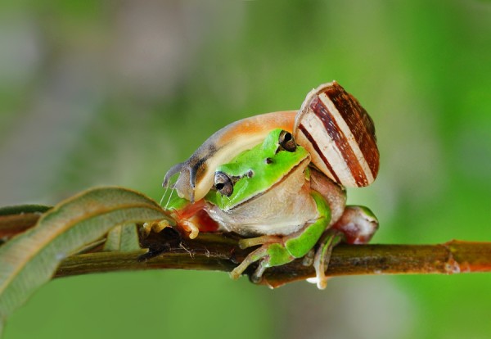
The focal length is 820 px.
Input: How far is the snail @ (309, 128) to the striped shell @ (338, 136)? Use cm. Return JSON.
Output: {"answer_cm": 0.5}
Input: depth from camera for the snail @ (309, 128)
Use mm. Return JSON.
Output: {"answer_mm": 121}
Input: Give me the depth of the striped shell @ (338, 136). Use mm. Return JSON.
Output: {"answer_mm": 119}
